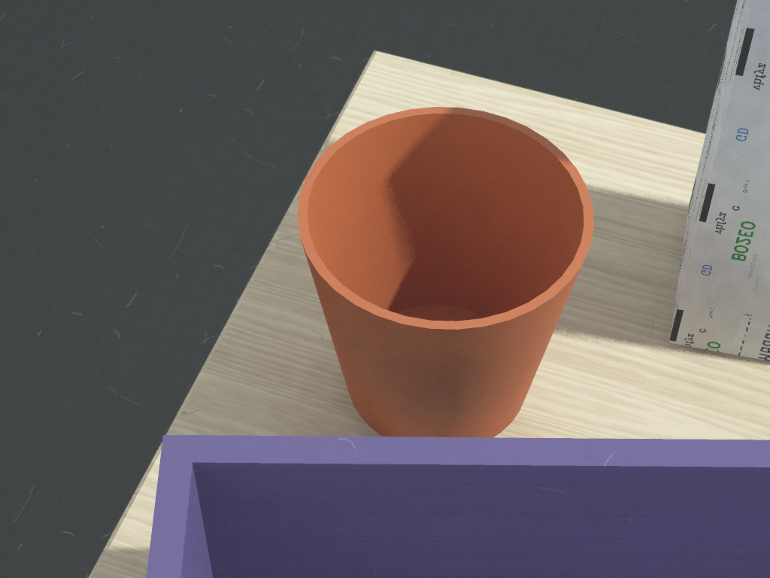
Looking at this photo, what's the depth of the point at x=203, y=157? 145.0cm.
Work out how far the cup at x=443, y=256 is from the camera's viewpoint. 53.3cm.
how far behind the point at x=728, y=546, depth-wise, is the point at x=286, y=191? 96.6cm.
